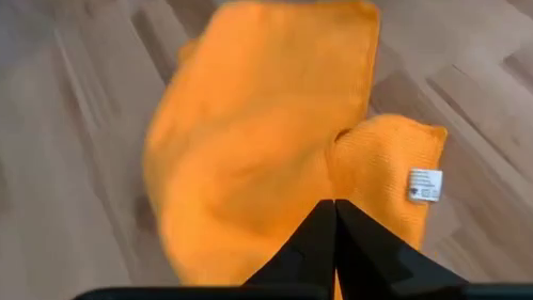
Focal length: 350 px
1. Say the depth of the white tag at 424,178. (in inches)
around 8.9 inches
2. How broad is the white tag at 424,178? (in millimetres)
around 21 millimetres
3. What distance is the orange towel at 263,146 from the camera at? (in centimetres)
around 26.4 centimetres
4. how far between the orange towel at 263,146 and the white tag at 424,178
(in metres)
around 0.118 metres
